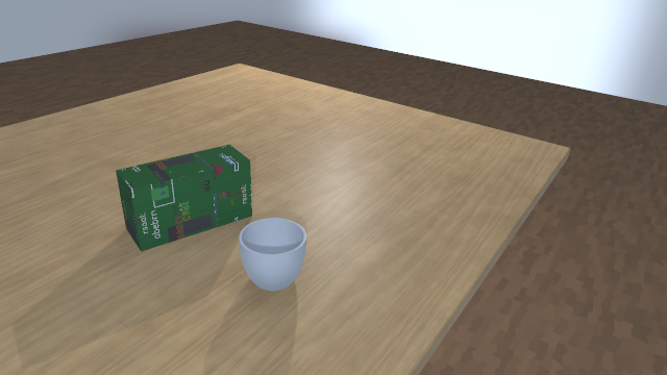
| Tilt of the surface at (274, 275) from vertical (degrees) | 10° |
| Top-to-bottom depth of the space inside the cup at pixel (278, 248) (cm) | 6.7 centimeters |
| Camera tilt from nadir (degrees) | 61° |
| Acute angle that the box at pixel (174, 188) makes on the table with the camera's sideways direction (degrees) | 37° |
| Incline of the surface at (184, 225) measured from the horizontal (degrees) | 90° |
